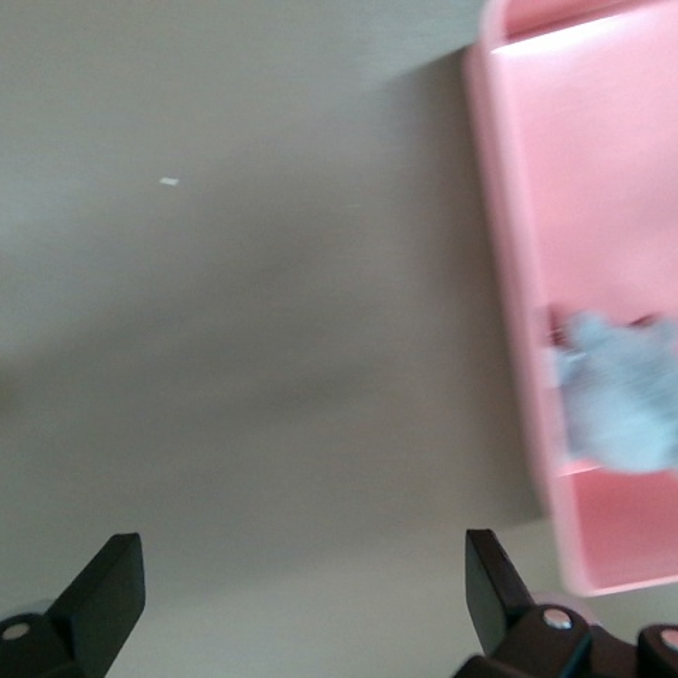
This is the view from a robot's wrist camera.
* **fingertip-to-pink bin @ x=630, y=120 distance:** 0.298m.
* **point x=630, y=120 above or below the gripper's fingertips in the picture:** Above.
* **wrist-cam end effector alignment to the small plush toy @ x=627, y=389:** 0.174m to the right / 0.016m up.
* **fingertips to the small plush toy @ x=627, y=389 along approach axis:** 0.144m.
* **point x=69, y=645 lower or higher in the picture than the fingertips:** Lower.
